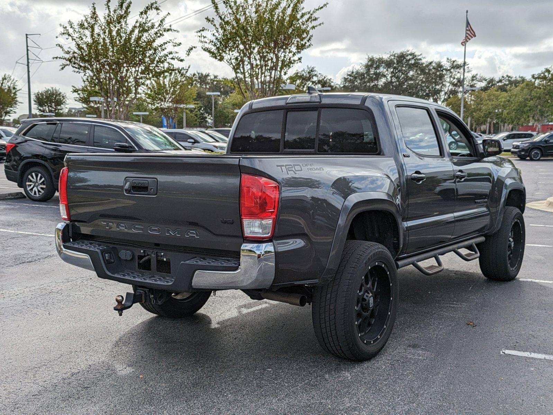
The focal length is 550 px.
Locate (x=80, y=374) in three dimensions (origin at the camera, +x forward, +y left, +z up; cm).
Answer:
(371, 133, -113)

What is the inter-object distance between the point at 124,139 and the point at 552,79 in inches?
1941

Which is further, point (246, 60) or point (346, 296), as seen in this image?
point (246, 60)

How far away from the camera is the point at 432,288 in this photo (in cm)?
608

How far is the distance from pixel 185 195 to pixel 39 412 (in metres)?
1.52

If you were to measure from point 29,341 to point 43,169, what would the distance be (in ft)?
28.8

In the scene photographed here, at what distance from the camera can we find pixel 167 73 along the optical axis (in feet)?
90.9

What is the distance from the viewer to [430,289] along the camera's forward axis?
6016mm

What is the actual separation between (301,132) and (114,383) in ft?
8.64

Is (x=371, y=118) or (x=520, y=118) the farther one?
(x=520, y=118)

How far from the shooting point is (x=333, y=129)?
15.8ft

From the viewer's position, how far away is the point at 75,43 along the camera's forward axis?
82.8 ft

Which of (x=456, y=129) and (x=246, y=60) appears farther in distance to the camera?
(x=246, y=60)

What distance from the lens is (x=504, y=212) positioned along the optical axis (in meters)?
6.21

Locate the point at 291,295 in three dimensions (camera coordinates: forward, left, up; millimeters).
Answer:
(3764, -105, -600)

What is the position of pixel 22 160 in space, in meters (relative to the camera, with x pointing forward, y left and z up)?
(12.30, 5.68, 1.04)

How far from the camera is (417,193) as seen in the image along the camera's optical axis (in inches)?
184

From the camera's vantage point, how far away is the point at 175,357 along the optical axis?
13.2 feet

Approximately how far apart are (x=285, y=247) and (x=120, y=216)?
4.03 feet

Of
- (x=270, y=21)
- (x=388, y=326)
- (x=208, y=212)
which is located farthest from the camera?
(x=270, y=21)

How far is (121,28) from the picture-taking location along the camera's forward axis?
25.2 meters

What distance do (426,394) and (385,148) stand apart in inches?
77.4

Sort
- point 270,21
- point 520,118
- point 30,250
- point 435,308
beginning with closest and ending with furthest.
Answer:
point 435,308 → point 30,250 → point 270,21 → point 520,118
